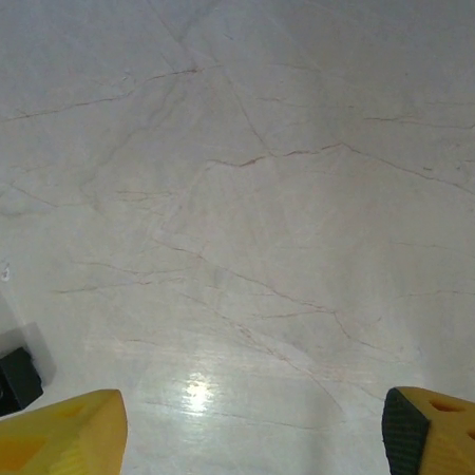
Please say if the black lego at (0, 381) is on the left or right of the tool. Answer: left
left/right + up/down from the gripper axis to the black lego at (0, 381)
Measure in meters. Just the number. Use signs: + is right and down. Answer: -0.141, 0.093
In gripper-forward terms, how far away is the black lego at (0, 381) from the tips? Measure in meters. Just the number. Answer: 0.106
